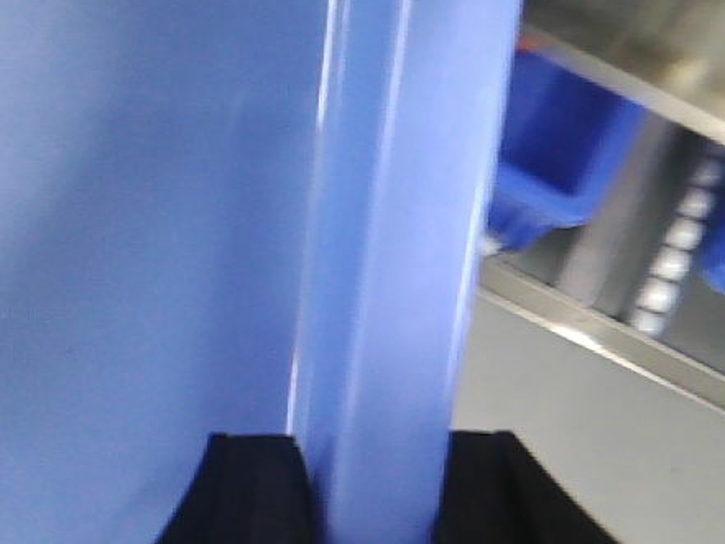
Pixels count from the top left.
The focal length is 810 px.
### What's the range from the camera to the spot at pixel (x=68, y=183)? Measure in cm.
Approximately 17.7 cm.

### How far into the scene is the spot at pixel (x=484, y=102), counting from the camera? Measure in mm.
Approximately 93 mm.

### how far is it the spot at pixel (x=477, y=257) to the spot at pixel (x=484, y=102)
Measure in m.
Approximately 0.018 m.

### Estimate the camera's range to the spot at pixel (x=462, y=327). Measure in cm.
Approximately 9.7 cm.

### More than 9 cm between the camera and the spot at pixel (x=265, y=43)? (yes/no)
Yes.

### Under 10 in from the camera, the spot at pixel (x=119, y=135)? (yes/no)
Yes.

